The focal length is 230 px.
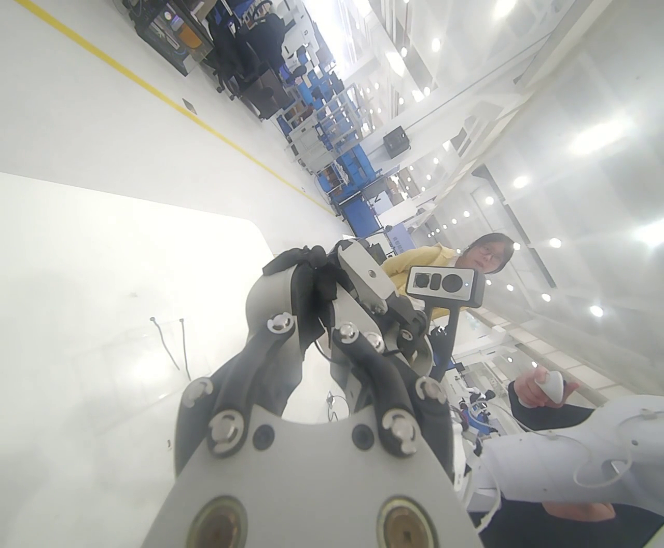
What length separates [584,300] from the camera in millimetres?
7666

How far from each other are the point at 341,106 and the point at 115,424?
685.9cm

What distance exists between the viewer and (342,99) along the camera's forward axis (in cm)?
594.5

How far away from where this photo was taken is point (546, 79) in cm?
567.5

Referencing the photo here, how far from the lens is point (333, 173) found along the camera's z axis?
20.225 feet

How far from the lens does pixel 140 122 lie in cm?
153.8

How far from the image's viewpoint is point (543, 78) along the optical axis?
5563 millimetres

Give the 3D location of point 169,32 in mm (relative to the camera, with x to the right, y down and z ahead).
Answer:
(-1351, -2159, 2079)

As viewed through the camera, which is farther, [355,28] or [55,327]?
[355,28]

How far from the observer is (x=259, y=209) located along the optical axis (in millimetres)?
2537

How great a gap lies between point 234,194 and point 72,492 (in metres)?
2.279

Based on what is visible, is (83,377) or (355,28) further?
(355,28)

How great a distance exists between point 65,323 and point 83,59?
2036 mm

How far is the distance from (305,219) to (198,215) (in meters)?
3.309

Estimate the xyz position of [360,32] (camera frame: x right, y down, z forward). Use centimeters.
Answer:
(113.6, -665.1, 642.3)

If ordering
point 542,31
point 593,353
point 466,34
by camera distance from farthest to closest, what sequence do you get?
point 593,353 → point 466,34 → point 542,31

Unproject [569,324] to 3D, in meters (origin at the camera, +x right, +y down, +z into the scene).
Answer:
(9.209, 1.903, 8.511)

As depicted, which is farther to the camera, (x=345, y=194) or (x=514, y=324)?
(x=514, y=324)

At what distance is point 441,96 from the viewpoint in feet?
19.617

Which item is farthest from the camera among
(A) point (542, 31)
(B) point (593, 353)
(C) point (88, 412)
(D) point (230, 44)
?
(B) point (593, 353)

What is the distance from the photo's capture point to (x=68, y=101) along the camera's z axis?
1165 millimetres

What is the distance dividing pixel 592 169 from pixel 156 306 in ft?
30.867

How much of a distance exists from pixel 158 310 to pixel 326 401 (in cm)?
49.2
